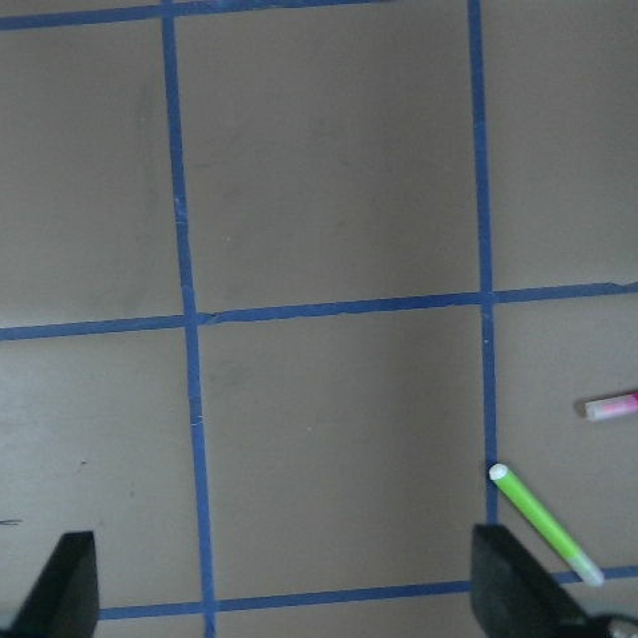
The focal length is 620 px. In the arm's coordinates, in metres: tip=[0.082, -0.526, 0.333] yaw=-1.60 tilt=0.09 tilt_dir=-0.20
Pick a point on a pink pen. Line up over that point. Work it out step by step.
Pink pen: at (605, 411)
Going straight down, the gripper lands at: (244, 382)
Gap right in the picture ≈ 0.290 m
Gap up in the picture ≈ -0.031 m
Picture right, in the arm's axes = (cos(yaw), sin(yaw)) = (cos(-1.60), sin(-1.60)) = (-0.029, -1.000)
Picture up, in the arm's axes = (-sin(yaw), cos(yaw)) = (1.000, -0.029)
Move = gap right · picture right + gap up · picture up = 0.290 · (-0.029, -1.000) + (-0.031) · (1.000, -0.029) = (-0.039, -0.289) m
Target = tip + move = (0.082, -0.526) + (-0.039, -0.289) = (0.043, -0.815) m
Distance to move = √((-0.039)² + (-0.289)²) = 0.292 m
Lined up to begin with (within 0.02 m)? 0.292 ≥ 0.02, so no
